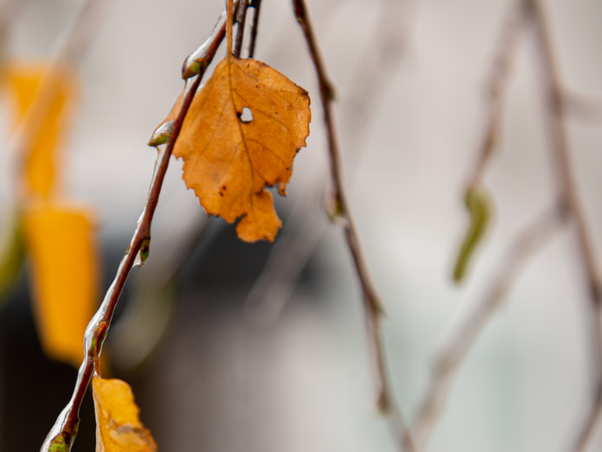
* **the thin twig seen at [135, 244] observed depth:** 18 centimeters.
